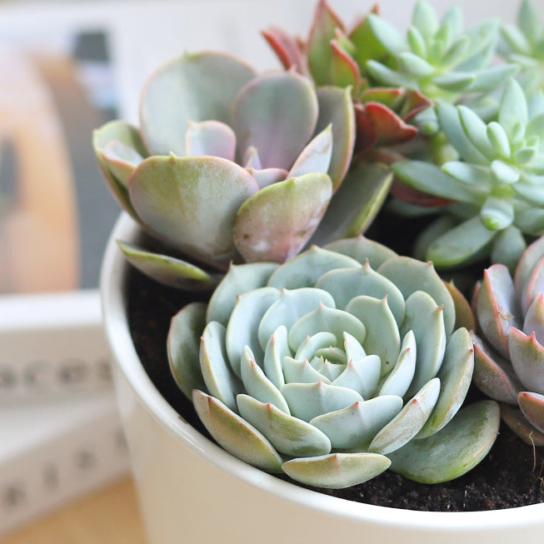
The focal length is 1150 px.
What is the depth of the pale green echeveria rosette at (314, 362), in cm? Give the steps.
Edge pixels: (167, 362), (473, 362)
Real size ~ 10.0 cm
Size in the image = 473 - 167 = 306 px
Depth = focal length * real size / size in the image = 1150 * 10.0 / 306 = 37.6 cm
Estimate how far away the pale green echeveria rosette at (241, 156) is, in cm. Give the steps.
Edge pixels: (92, 138), (356, 138)
Real size ~ 9.6 cm
Size in the image = 356 - 92 = 264 px
Depth = focal length * real size / size in the image = 1150 * 9.6 / 264 = 41.8 cm
